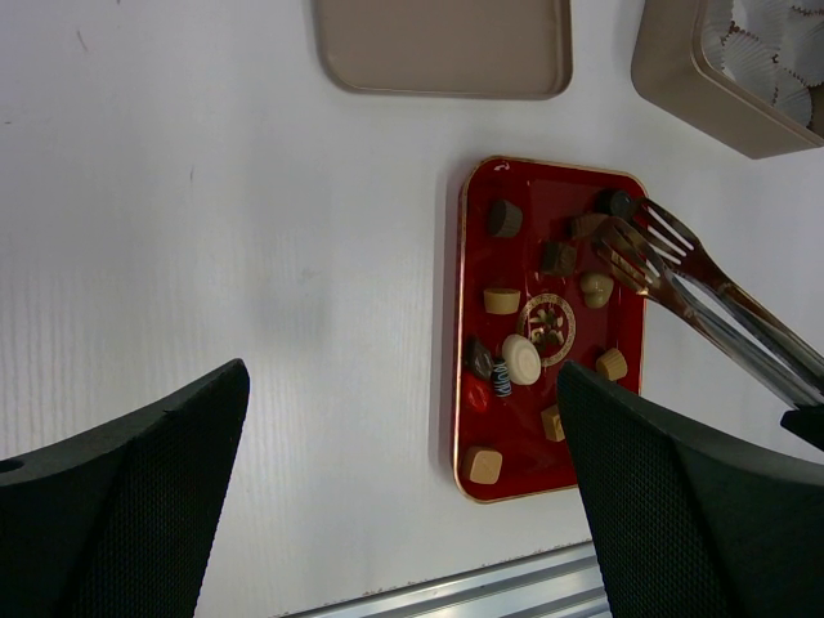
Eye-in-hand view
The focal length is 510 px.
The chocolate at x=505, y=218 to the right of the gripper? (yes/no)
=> Yes
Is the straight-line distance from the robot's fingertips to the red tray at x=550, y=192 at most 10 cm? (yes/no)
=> No
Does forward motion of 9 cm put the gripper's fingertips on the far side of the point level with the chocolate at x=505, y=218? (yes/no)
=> No
